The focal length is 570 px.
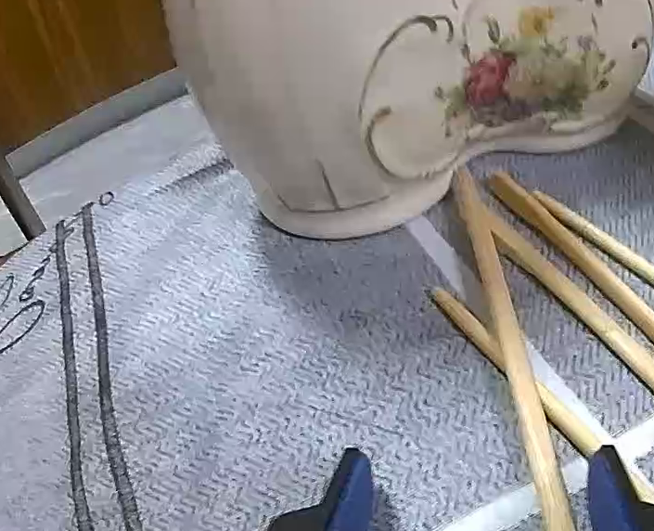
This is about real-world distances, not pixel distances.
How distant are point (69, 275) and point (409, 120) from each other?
5.74 inches

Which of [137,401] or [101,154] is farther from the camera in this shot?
[101,154]

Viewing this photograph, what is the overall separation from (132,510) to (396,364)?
0.271 feet

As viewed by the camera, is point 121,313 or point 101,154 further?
point 101,154

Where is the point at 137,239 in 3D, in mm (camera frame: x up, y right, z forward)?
(11, -75, 218)

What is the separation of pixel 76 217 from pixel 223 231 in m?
0.08

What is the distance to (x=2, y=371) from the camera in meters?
0.19

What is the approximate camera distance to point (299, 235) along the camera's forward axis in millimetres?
197

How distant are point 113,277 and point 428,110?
0.13 meters

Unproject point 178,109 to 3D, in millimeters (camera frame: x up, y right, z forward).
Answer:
(436, -432, 1540)

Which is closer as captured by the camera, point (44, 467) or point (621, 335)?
point (621, 335)

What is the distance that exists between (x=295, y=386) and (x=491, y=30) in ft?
0.38

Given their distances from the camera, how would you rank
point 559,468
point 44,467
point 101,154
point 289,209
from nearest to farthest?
point 559,468, point 44,467, point 289,209, point 101,154

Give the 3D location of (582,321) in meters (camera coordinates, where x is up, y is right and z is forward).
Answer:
(-0.015, 0.069, 0.144)

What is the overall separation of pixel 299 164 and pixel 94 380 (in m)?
0.09

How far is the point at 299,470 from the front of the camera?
0.440 feet

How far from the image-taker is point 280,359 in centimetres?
16.0

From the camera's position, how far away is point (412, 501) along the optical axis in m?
0.12

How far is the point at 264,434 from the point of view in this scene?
0.14m

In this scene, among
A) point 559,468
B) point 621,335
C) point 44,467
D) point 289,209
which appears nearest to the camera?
point 559,468

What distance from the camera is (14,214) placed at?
825mm

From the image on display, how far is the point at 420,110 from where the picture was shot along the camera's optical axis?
0.16 metres

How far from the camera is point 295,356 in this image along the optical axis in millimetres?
160
